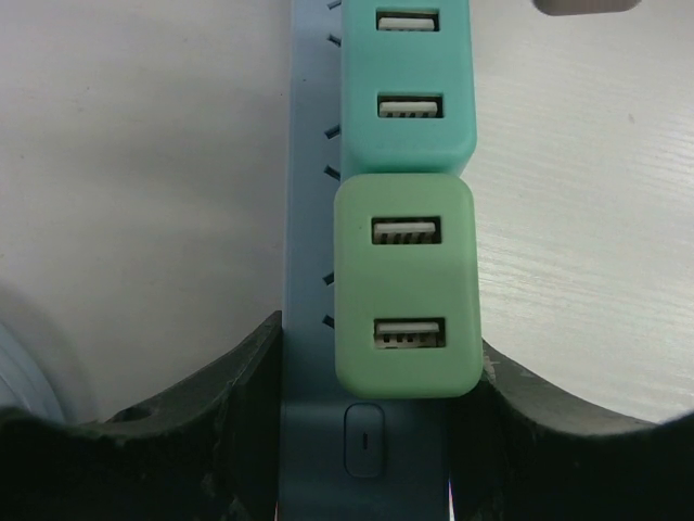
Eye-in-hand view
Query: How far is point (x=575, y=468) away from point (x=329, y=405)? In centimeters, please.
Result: Best guess: 7.8 centimeters.
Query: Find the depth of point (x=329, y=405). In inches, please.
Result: 4.7 inches or so.
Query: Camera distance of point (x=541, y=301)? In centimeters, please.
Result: 16.2 centimeters or so.
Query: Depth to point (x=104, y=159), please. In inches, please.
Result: 6.2 inches, roughly.
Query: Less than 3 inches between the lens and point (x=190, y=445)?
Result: yes
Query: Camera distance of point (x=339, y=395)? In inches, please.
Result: Around 4.7 inches.
